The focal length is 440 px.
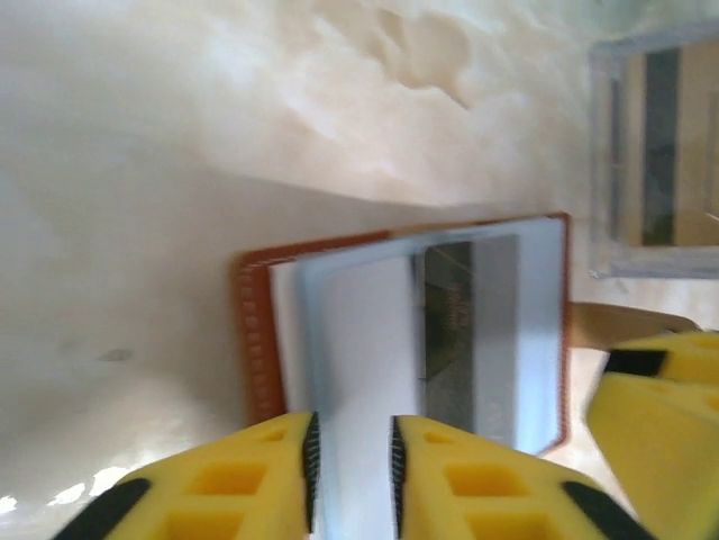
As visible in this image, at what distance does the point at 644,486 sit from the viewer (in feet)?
0.318

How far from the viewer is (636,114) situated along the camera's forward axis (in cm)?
19.9

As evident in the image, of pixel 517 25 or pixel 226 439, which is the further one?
pixel 517 25

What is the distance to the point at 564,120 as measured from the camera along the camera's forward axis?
18.7 cm

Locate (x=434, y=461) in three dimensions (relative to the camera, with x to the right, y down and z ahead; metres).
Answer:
(0.013, 0.030, 0.069)

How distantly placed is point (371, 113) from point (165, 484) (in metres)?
0.112

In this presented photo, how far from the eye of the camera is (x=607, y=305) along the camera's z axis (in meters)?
0.193

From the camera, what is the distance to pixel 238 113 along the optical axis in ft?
0.371

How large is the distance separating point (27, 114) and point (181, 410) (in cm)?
7.5

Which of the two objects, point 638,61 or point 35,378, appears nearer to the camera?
point 35,378

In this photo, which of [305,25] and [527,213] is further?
[527,213]

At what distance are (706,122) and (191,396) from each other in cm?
22.5

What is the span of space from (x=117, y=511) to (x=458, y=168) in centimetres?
13.9

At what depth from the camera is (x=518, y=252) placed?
16.0 cm

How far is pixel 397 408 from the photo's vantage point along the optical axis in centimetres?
12.6

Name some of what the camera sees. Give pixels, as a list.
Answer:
- clear box (657, 147)

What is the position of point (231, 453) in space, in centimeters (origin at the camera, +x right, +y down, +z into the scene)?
(-2.0, 2.9, 7.1)

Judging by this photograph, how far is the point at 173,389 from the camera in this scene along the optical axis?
111mm
